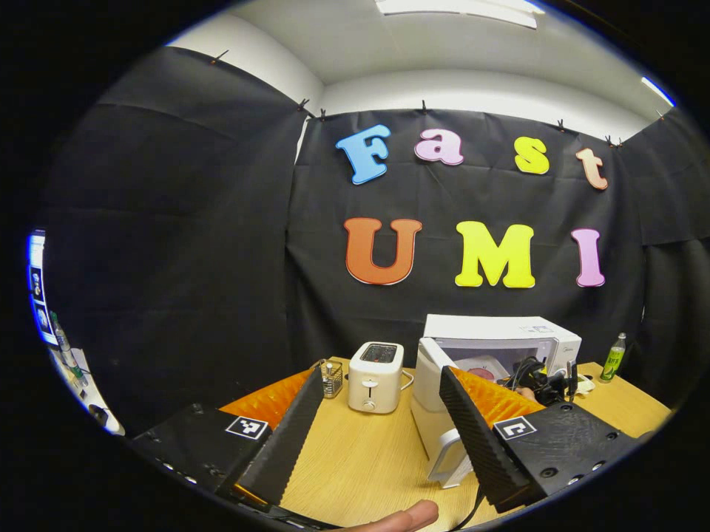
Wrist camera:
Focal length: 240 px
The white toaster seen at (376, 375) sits 472 millimetres from the camera.
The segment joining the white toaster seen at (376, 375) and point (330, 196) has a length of 844 millimetres.
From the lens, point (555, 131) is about 700 millimetres away.
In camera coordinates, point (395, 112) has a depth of 967 millimetres.
